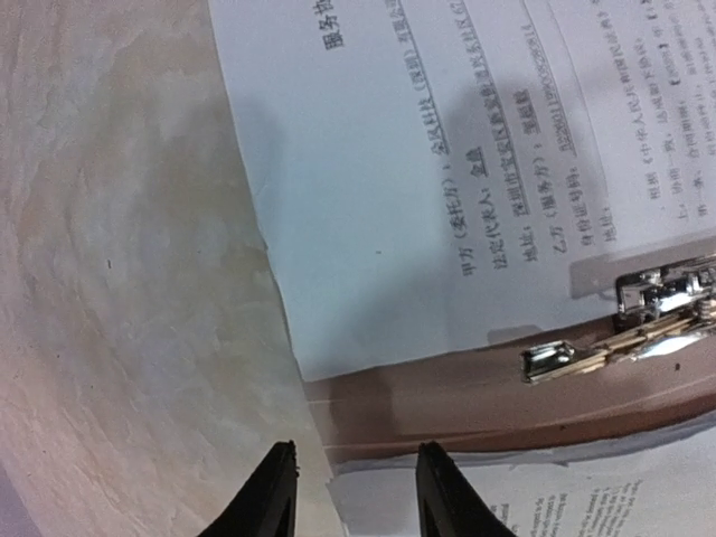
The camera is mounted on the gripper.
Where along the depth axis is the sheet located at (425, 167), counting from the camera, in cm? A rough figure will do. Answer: about 10 cm
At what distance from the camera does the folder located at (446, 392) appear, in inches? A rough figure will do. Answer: about 5 in
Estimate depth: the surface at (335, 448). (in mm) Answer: about 131 mm
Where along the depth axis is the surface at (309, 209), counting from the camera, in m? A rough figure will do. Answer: about 0.11 m
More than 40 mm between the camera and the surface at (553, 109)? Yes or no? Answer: yes
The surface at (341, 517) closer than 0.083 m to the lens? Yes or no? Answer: no
